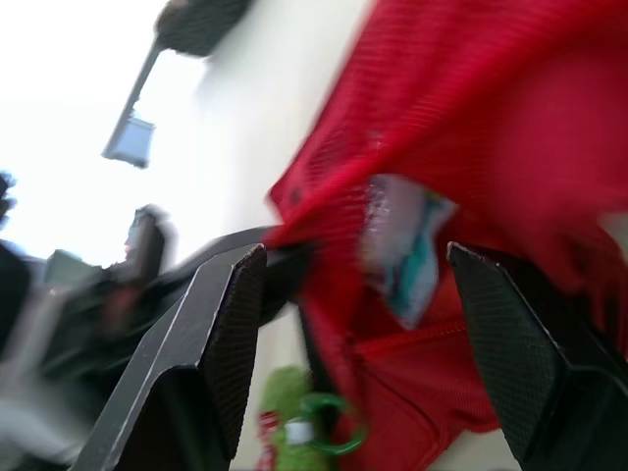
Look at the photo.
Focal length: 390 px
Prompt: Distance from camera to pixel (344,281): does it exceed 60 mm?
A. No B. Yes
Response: B

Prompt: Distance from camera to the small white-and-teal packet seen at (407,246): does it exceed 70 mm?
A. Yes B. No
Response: A

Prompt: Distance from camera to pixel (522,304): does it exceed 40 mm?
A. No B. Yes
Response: B

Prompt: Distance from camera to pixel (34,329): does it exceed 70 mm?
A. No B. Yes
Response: B

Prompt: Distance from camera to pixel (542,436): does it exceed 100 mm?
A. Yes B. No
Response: B

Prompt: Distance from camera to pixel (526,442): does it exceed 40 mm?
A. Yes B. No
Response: A

